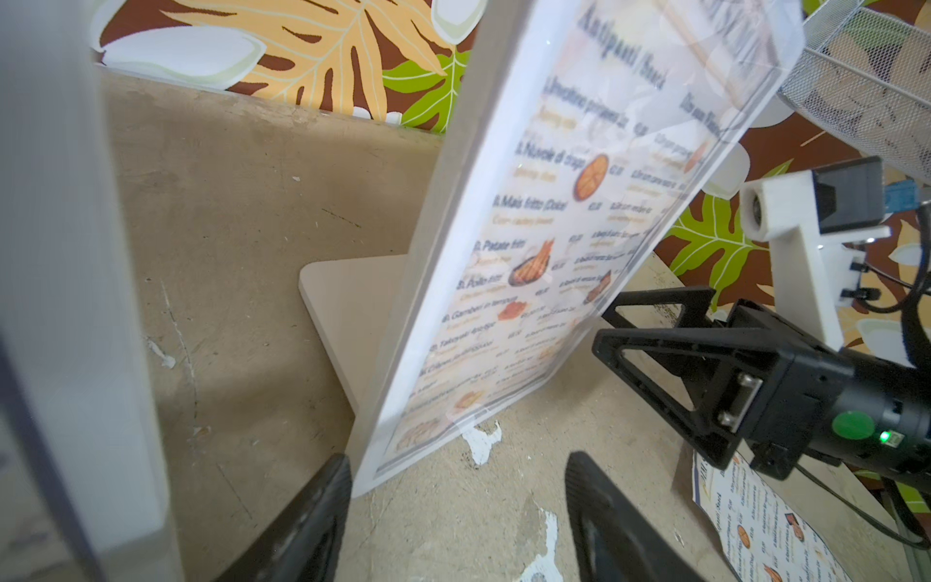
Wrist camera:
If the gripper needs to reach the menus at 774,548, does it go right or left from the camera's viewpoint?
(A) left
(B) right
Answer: B
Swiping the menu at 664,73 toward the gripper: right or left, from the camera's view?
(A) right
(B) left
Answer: B
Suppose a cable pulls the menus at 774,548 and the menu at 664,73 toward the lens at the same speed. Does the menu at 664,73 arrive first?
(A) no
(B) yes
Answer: B
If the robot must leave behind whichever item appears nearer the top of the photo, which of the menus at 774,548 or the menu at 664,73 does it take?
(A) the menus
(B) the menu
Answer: A
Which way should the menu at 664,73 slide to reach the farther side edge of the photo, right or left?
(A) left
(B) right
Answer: A
